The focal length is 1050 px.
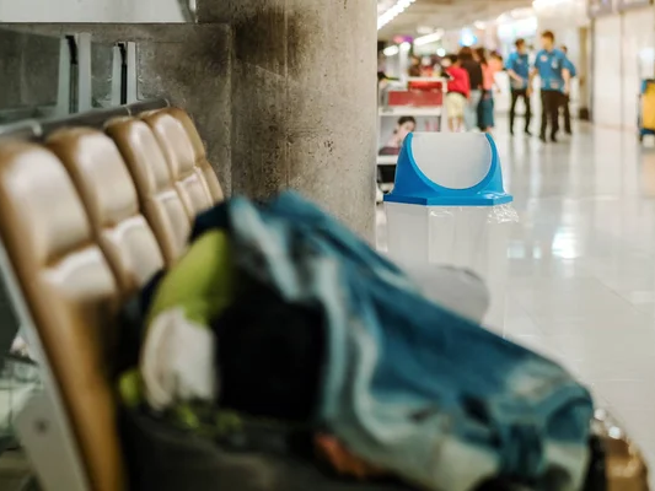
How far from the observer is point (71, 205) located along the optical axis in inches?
64.9

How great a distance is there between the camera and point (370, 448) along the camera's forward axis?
141cm

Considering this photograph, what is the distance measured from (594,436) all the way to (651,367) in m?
2.74

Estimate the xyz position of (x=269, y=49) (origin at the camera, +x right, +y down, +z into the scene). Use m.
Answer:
(-0.24, -0.82, 4.40)

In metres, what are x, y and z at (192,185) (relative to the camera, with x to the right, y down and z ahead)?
(-0.36, -0.16, 2.79)

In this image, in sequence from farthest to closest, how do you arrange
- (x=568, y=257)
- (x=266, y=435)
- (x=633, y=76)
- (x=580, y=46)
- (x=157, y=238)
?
1. (x=580, y=46)
2. (x=633, y=76)
3. (x=568, y=257)
4. (x=157, y=238)
5. (x=266, y=435)

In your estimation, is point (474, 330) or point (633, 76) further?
point (633, 76)

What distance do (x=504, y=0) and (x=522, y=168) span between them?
75.8 ft

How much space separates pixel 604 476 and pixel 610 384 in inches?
98.9

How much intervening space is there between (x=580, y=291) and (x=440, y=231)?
1.83 metres

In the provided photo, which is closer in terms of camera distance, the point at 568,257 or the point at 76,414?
the point at 76,414

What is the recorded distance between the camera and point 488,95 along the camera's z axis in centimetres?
1831

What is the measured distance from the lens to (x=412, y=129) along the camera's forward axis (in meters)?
9.64

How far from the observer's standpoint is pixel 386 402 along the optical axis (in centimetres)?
144

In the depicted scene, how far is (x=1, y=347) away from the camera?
211 centimetres

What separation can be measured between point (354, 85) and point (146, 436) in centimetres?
326

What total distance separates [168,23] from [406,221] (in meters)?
1.28

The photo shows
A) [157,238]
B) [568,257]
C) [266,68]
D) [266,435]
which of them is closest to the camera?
[266,435]

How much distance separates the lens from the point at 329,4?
4.47 metres

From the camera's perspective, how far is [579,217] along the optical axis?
871cm

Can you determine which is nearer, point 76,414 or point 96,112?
point 76,414

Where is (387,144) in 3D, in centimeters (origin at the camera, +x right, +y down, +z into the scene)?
(56, -94, 971)

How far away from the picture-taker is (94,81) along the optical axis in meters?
3.81
